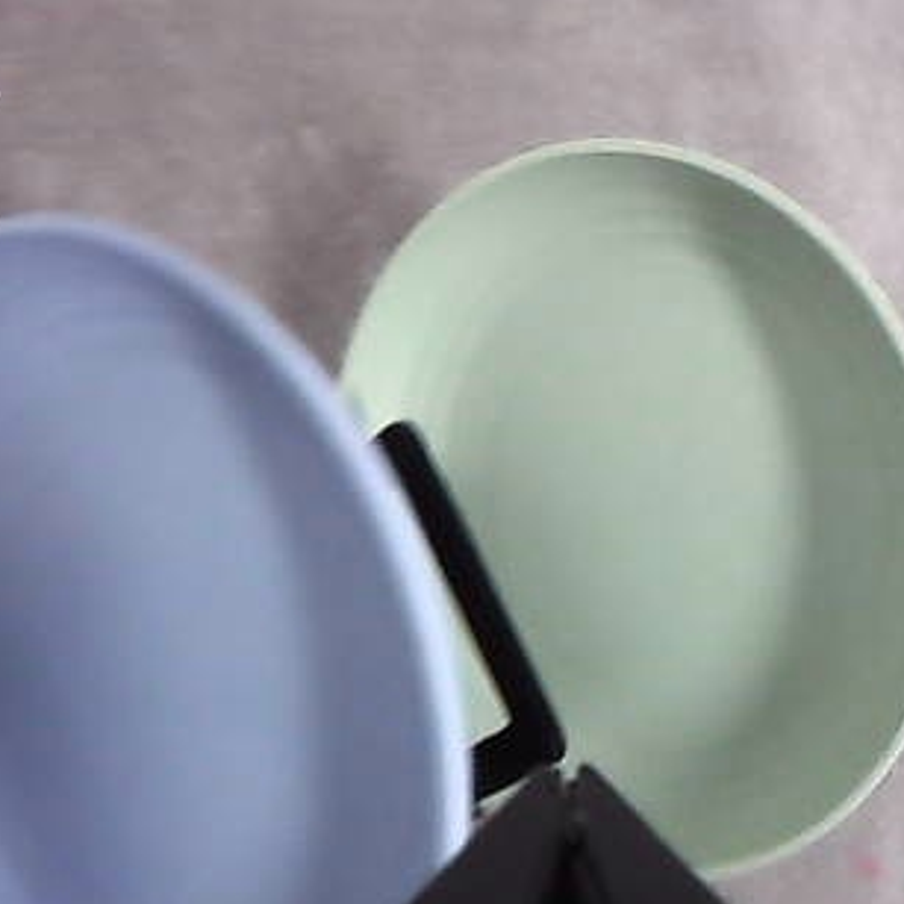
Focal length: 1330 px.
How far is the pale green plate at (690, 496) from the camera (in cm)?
34.6
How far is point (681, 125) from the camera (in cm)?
63.3
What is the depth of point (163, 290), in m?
0.258
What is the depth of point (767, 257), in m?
0.339
